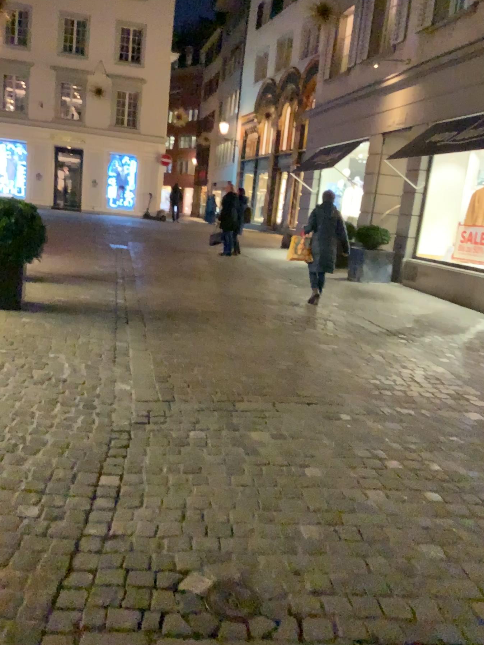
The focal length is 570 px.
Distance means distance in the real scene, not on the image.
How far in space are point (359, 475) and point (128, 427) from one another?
4.07 ft

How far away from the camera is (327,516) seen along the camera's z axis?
242 cm

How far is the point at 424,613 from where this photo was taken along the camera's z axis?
6.20 ft

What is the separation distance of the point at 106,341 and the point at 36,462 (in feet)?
7.13

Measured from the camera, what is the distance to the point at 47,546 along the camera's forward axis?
2.03 m

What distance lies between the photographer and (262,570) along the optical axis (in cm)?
203

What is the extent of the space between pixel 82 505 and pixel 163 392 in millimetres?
1425

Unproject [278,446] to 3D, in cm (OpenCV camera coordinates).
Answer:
(20, 66, 307)

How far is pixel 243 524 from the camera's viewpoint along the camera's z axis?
2.30m

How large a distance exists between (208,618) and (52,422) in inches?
62.4

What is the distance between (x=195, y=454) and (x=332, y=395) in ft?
4.65

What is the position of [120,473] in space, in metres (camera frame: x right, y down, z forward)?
(-0.55, 0.69, 2.61)

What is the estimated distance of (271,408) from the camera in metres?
3.61

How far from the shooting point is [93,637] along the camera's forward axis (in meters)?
1.66

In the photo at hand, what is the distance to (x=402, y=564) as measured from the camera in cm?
214

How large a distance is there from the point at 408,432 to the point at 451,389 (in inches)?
44.1

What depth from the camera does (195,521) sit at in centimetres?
229

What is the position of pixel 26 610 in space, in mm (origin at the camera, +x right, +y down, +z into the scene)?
(-653, 872, 1730)
